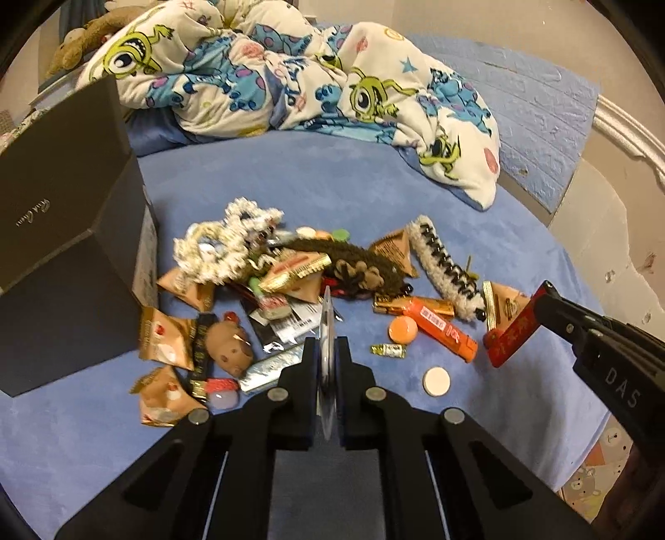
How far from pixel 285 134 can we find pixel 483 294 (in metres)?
0.57

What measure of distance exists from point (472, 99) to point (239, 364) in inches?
30.94

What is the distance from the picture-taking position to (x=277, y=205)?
1.115 ft

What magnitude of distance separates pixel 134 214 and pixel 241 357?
6.95 inches

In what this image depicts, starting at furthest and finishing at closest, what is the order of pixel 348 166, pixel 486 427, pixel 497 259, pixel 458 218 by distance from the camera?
pixel 348 166 → pixel 458 218 → pixel 497 259 → pixel 486 427

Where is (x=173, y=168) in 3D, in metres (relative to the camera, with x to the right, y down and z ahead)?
(-0.326, -0.235, 0.441)

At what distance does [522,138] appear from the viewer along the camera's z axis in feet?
1.52

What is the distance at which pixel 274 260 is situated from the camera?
0.722 feet

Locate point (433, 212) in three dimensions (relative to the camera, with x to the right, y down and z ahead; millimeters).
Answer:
(159, -97, 346)

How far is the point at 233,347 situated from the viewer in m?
0.17

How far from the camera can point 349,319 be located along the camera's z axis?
0.735ft

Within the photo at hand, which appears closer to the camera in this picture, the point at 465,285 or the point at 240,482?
the point at 240,482

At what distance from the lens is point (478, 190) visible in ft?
1.19

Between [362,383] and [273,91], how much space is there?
679mm

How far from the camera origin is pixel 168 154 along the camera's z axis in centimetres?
50.7

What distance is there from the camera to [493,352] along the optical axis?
0.586 ft

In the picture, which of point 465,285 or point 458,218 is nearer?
point 465,285
